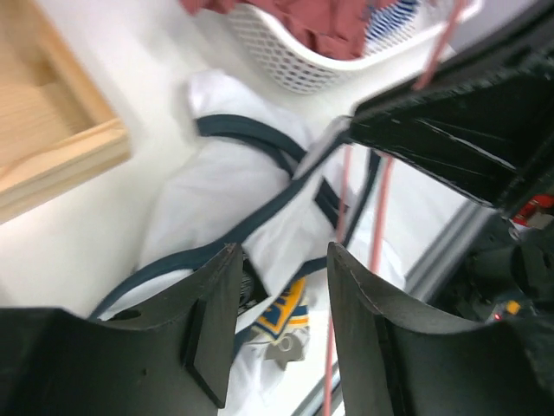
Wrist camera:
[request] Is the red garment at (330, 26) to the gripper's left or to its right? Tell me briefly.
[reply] Right, judging by the image.
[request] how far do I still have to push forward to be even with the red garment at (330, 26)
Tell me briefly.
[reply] About 35 centimetres.
